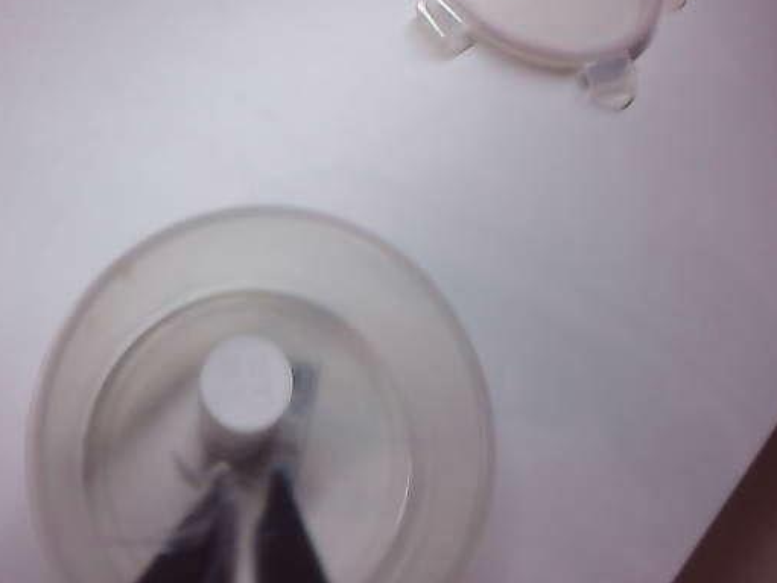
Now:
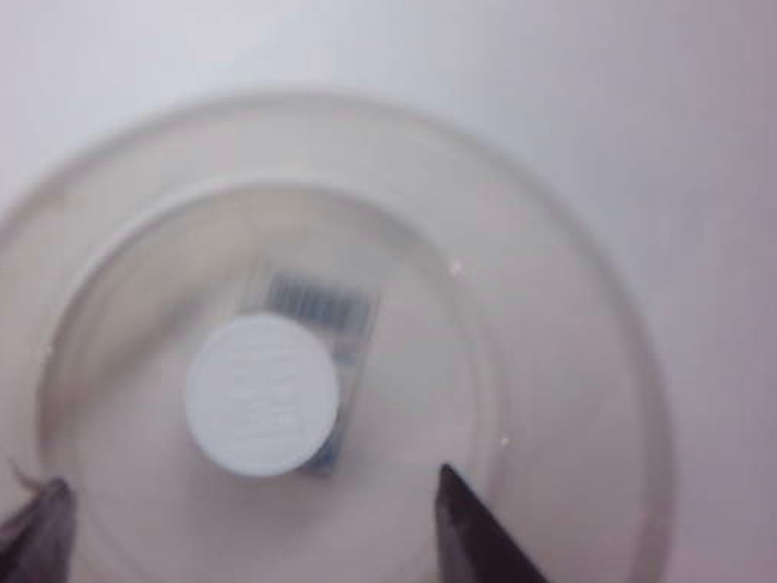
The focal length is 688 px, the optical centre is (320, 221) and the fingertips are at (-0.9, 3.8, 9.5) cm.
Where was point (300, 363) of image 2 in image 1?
[269, 364]
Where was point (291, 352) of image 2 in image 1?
[264, 358]
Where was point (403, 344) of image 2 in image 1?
[339, 401]
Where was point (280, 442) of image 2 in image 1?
[258, 410]
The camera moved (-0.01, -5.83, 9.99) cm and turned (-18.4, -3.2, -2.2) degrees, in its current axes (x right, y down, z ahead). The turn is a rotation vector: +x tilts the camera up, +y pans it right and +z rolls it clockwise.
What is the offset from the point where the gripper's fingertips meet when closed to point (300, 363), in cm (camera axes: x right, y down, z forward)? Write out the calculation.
Same point in image 1: (269, 364)
Lens distortion: small
With the camera's turn undone = (269, 364) rotated by (18.4, 3.2, 2.2) degrees = (307, 139)
Shift in y = 139 − 363 = -224 px
Pixels from centre = 139 − 221 = -82 px
Depth = (focal length × move down − pixels from centre × move ahead) ÷ shift = (688 × (-5.83) − (-82) × 9.99) ÷ (-224) = (-4011.04 − (-819.18)) ÷ (-224) = -3191.86 ÷ (-224) = 14.2 cm
Right of the camera = (x − centre x) × depth ÷ focal length = (300 − 320) × 14.2 ÷ 688 = -0.4 cm
Down from the camera = (y − centre y) × depth ÷ focal length = (363 − 221) × 14.2 ÷ 688 = 2.9 cm
Offset = (right, down, depth) − fingertips = (-0.4, 2.9, 14.2) − (-0.9, 3.8, 9.5) = (0.5, -0.9, 4.7) cm
Would closing now pinch that exact spot? no
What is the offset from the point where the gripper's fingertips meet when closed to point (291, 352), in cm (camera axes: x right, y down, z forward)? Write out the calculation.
Same point in image 1: (264, 358)
Lens distortion: small
With the camera's turn undone = (264, 358) rotated by (18.4, 3.2, 2.2) degrees = (302, 133)
Shift in y = 133 − 352 = -219 px
Pixels from centre = 133 − 221 = -88 px
Depth = (focal length × move down − pixels from centre × move ahead) ÷ shift = (688 × (-5.83) − (-88) × 9.99) ÷ (-219) = (-4011.04 − (-879.12)) ÷ (-219) = -3131.92 ÷ (-219) = 14.3 cm
Right of the camera = (x − centre x) × depth ÷ focal length = (291 − 320) × 14.3 ÷ 688 = -0.6 cm
Down from the camera = (y − centre y) × depth ÷ focal length = (352 − 221) × 14.3 ÷ 688 = 2.7 cm
Offset = (right, down, depth) − fingertips = (-0.6, 2.7, 14.3) − (-0.9, 3.8, 9.5) = (0.3, -1.1, 4.8) cm
Would closing now pinch that exact spot? no
